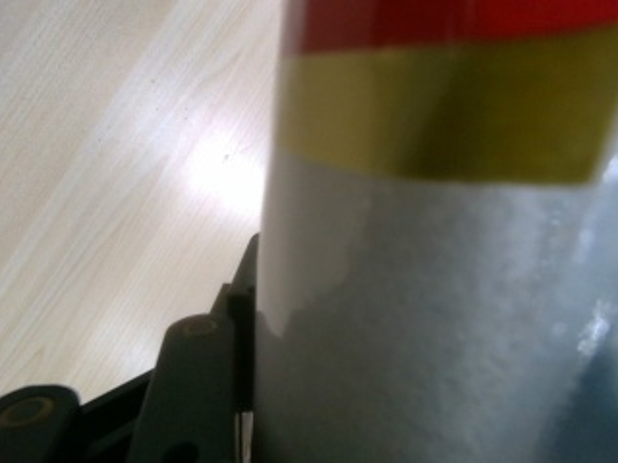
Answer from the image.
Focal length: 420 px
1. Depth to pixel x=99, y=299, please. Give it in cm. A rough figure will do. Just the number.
29
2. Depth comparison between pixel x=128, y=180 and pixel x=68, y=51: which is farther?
pixel x=128, y=180
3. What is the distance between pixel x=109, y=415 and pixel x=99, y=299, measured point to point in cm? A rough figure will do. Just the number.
25
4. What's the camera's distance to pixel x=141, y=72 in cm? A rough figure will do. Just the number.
22
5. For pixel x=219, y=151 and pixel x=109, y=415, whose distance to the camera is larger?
pixel x=219, y=151
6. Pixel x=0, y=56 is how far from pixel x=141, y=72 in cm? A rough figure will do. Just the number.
7
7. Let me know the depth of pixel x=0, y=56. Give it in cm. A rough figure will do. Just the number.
16
